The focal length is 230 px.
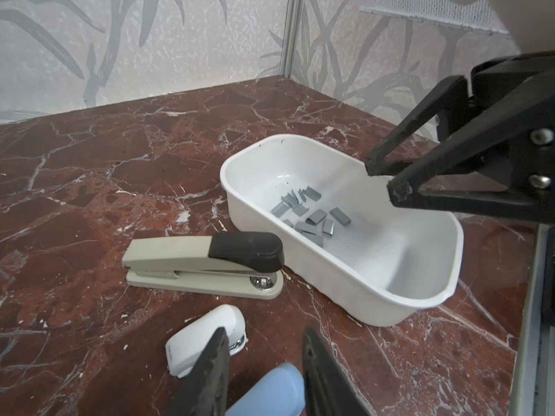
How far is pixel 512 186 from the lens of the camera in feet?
0.44

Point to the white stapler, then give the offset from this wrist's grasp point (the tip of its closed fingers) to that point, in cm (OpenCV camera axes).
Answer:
(203, 331), offset (-4.9, 3.5, 7.6)

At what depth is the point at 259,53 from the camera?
2.415 feet

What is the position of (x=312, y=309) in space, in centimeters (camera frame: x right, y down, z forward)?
(3.3, 9.4, 23.3)

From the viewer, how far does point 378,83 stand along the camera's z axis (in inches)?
26.27

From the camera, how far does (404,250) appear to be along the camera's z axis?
30.5cm

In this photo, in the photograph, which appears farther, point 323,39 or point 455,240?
point 323,39

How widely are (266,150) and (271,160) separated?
0.03m

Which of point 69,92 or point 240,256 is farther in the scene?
point 69,92

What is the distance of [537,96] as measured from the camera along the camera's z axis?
10.6 centimetres

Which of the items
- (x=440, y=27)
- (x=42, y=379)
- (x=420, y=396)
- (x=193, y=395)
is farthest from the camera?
(x=440, y=27)

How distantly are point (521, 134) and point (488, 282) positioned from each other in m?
0.25

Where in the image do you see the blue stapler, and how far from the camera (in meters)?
[272,389], 0.146 meters

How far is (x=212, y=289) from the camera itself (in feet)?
0.73

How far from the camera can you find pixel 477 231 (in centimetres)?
35.6

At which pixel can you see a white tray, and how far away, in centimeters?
(339, 270), 19.3 centimeters

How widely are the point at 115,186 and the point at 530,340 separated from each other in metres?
0.50

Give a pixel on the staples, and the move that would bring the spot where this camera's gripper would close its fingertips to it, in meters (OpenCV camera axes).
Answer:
[311,216], offset (0.050, -0.040, 0.221)

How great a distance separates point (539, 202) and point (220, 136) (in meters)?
0.42

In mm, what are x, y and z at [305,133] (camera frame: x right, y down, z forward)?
(57, -151, 507)

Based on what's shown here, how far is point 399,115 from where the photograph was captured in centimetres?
66.5
